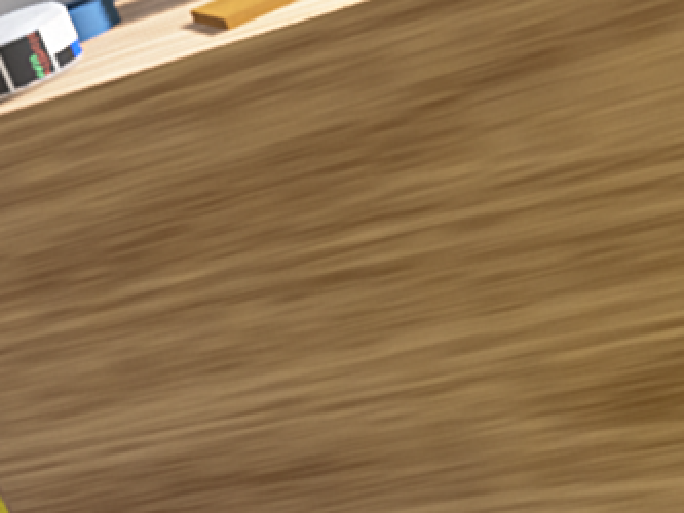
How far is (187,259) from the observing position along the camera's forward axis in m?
0.782

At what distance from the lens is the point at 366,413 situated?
31.53 inches

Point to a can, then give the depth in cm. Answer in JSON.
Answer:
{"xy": [5, 58], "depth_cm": 78.4}

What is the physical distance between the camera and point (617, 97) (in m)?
0.699

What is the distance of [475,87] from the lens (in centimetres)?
71.1

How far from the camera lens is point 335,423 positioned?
2.650 feet
